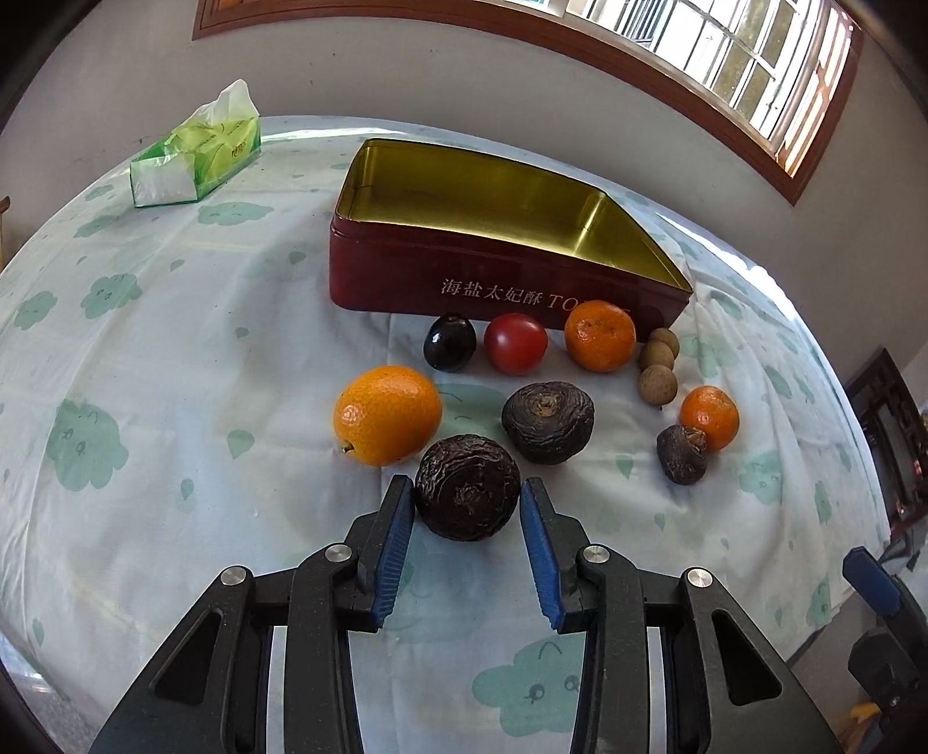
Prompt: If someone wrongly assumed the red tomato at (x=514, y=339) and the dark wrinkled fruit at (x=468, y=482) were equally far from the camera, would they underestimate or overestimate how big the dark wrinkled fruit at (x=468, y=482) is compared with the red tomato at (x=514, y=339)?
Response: overestimate

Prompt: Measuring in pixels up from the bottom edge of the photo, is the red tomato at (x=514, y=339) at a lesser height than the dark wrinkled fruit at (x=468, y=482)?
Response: no

